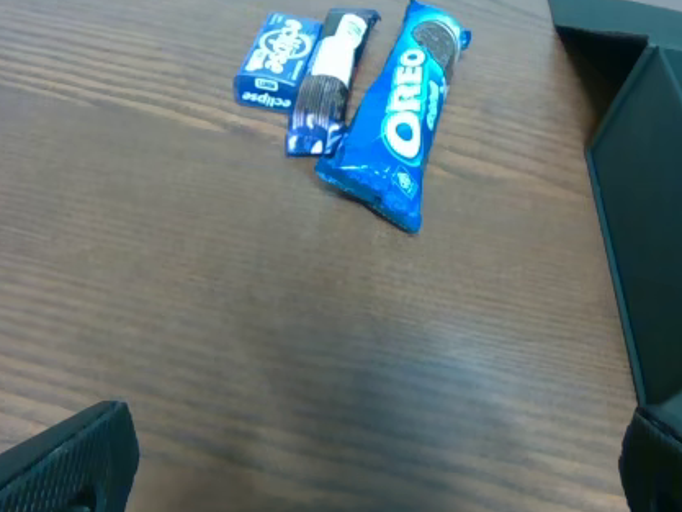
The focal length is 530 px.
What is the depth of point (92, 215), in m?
0.256
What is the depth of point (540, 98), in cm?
37.9
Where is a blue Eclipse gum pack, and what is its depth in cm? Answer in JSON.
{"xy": [270, 72], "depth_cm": 30.9}
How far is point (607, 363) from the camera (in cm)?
25.1
